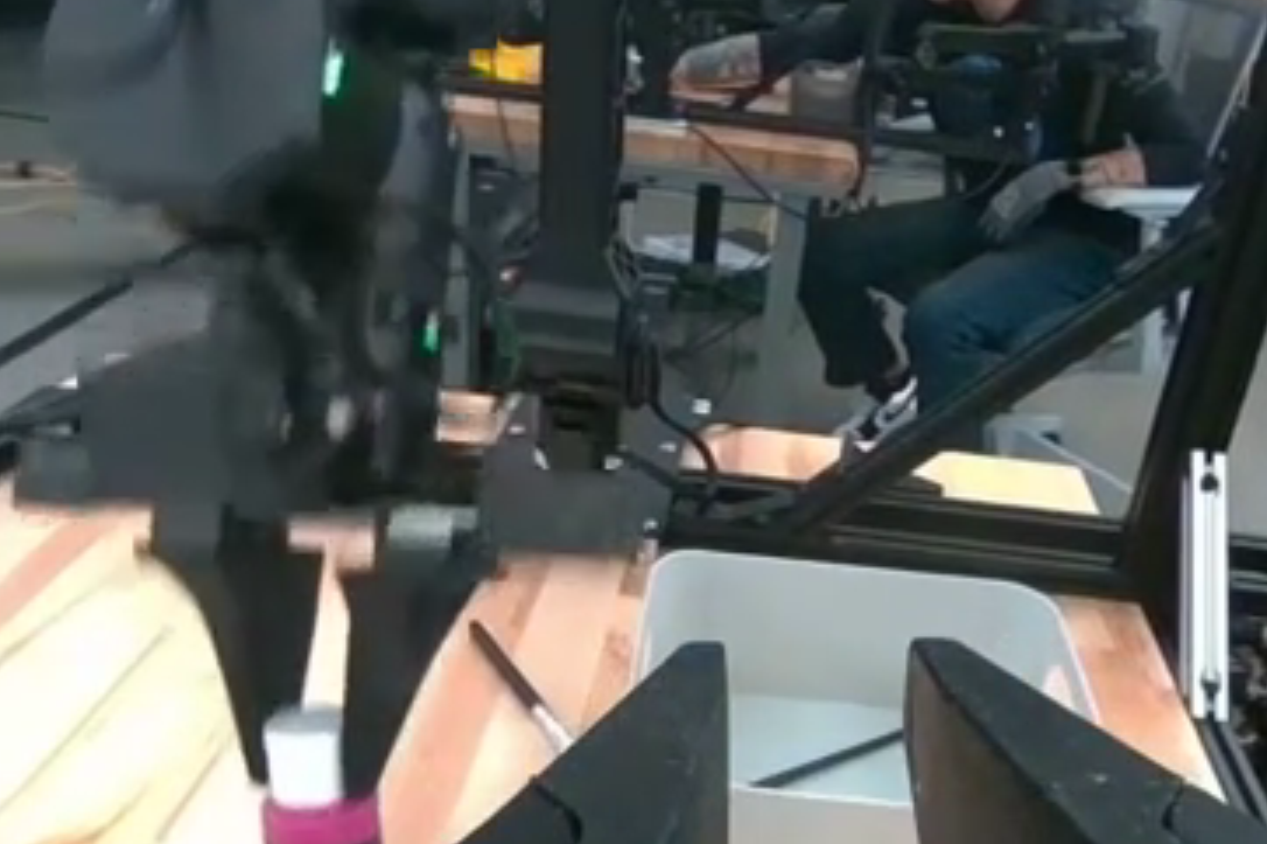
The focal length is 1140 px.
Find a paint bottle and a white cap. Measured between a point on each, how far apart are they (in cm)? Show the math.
Paint bottle: pixel (320, 828), depth ≈ 32.8 cm
White cap: pixel (306, 730), depth ≈ 32.8 cm
Offset across the image ≈ 2.9 cm
Depth offset = 32.8 - 32.8 = 0.0 cm
Distance = sqrt(offset across the image^2 + depth offset^2) = sqrt(2.9^2 + 0.0^2) = 2.9 cm
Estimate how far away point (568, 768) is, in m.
0.077
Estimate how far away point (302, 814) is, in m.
0.328
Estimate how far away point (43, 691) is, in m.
0.545
